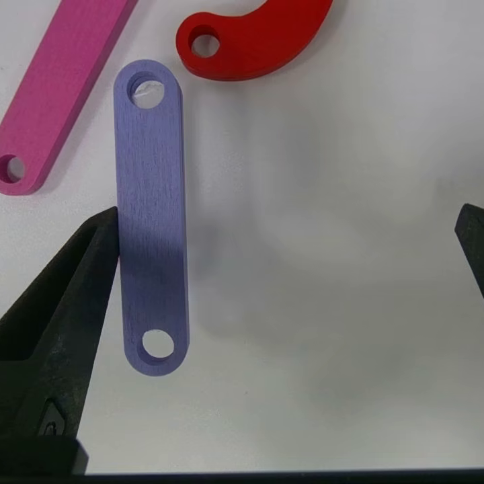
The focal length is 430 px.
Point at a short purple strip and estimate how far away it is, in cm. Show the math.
Position in the image: (150, 215)
Edges: (146, 59), (155, 375)
Apparent size = √((155 − 146)² + (375 − 59)²) = 316 px
True size ≈ 8.6 cm
Depth = focal length × true size ÷ apparent size = 430 × 8.6 ÷ 316 = 11.7 cm
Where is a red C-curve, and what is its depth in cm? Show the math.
Position in the image: (255, 40)
Edges: (178, 54), (319, 29)
Apparent size = √((319 − 178)² + (54 − 29)²) = 143 px
True size ≈ 4.5 cm
Depth = focal length × true size ÷ apparent size = 430 × 4.5 ÷ 143 = 13.5 cm
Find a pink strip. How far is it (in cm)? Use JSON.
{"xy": [60, 95], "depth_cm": 13.6}
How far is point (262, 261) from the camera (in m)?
0.15
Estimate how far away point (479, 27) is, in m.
0.14
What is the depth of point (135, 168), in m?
0.12
